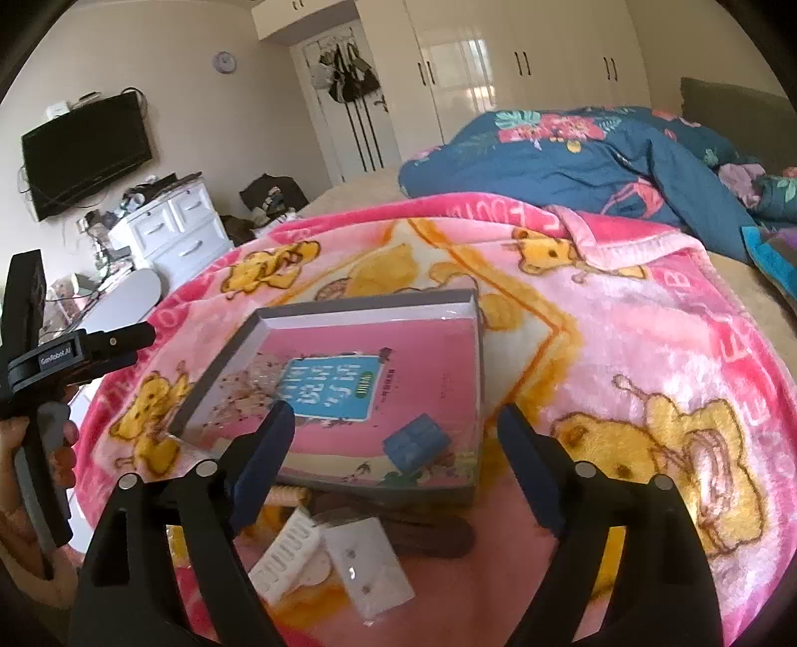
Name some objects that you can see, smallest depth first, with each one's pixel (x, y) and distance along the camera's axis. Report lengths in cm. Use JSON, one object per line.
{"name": "white power strip", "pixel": [275, 574], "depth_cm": 13.5}
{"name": "blue cube", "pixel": [417, 444], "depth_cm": 20.9}
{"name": "white drawer cabinet", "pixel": [180, 233], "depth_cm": 118.6}
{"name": "black handbag", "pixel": [369, 84], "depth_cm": 235.4}

